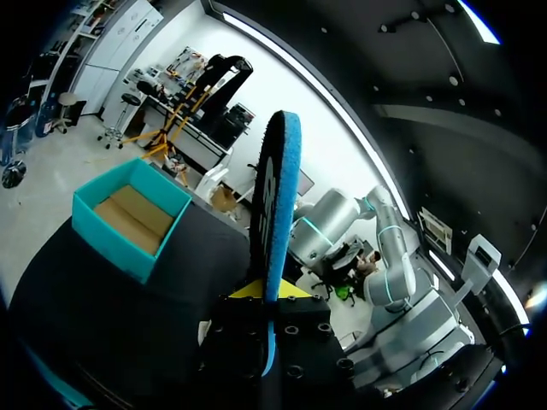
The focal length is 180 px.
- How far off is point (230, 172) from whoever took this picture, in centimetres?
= 308.1
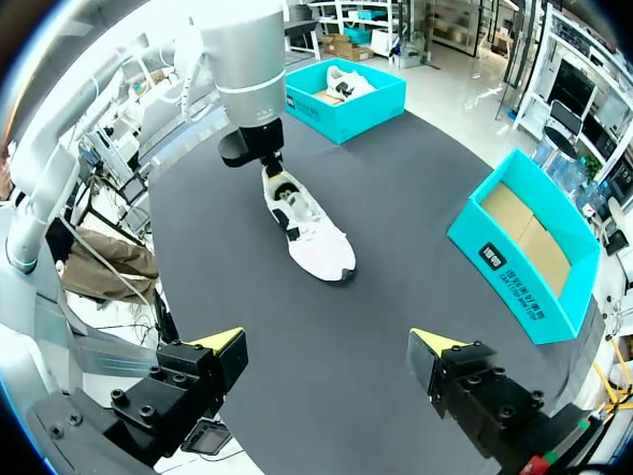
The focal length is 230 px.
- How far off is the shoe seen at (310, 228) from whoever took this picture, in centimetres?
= 46.0
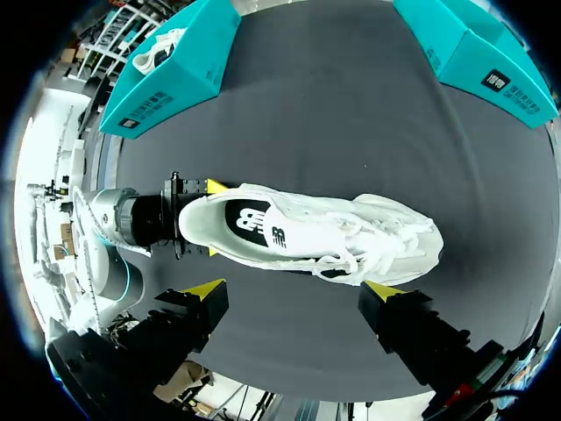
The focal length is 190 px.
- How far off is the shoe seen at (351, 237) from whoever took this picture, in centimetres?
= 14.9
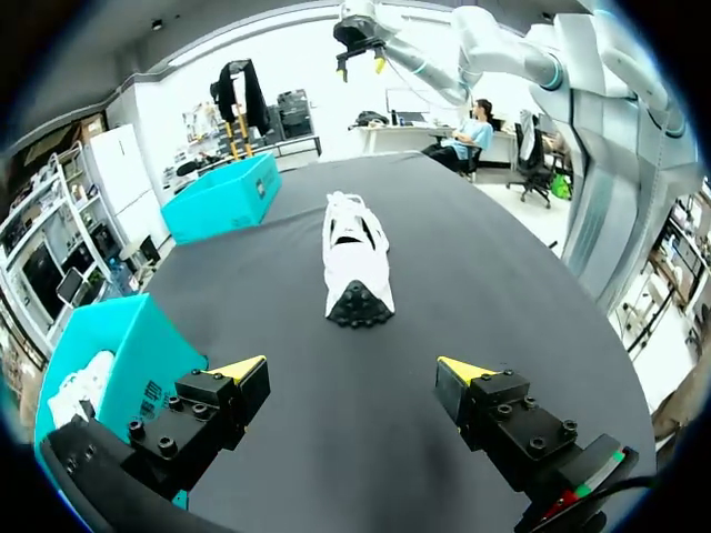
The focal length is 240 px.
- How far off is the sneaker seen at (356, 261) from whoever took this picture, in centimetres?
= 26.8
